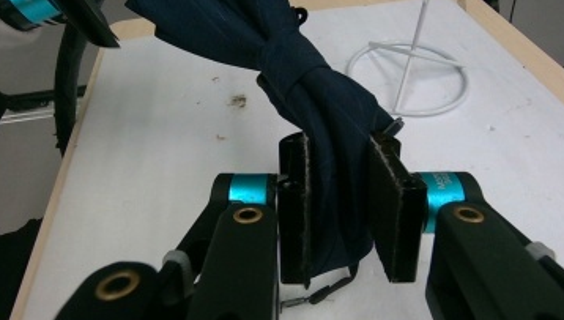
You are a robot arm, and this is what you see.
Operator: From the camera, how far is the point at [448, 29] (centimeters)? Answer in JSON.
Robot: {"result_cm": 44.2}
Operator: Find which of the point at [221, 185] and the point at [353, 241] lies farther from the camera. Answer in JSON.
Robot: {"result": "point at [353, 241]"}
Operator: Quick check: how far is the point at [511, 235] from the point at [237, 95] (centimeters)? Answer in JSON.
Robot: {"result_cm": 35.2}
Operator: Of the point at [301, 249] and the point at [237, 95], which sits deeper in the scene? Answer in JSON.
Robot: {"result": "point at [237, 95]"}
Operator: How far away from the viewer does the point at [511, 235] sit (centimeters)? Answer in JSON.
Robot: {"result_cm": 5.9}
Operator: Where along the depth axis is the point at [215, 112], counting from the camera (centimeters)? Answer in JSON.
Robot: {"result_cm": 37.2}
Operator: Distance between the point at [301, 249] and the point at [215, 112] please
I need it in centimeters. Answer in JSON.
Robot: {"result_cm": 30.7}
